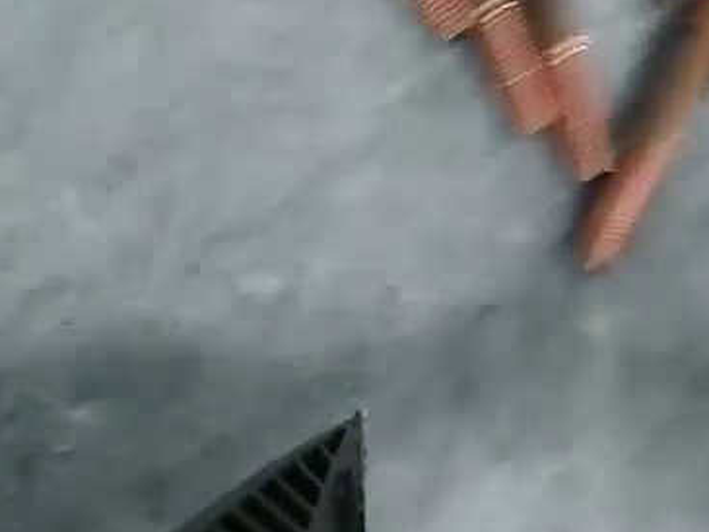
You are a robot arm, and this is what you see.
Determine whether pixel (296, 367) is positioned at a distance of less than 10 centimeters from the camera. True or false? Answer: false
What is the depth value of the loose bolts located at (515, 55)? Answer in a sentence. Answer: The depth is 19.0 centimeters.
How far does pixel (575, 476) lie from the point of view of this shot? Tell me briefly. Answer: 16.9 centimeters or so.
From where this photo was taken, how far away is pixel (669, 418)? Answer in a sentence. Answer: I'd estimate 17.4 centimeters.
